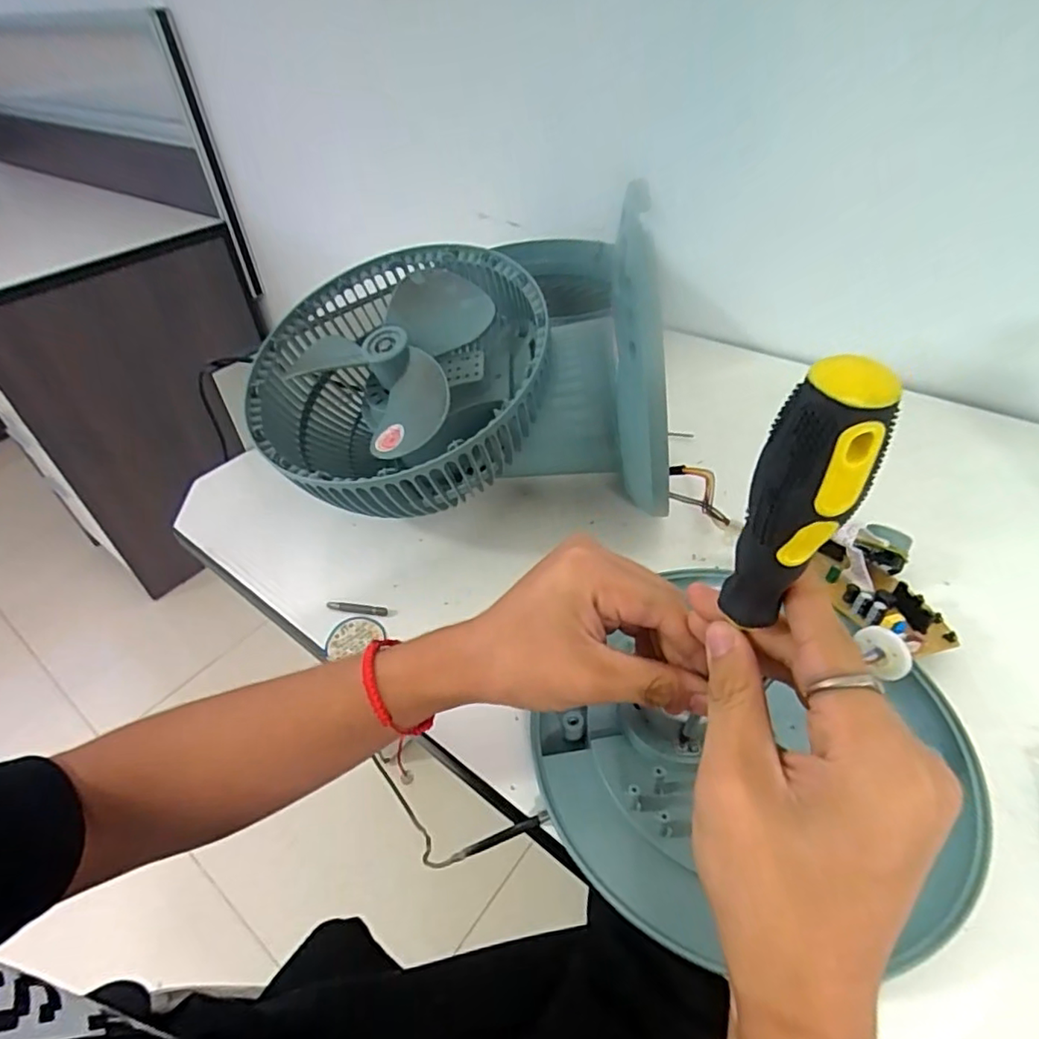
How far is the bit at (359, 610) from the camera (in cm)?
46.0
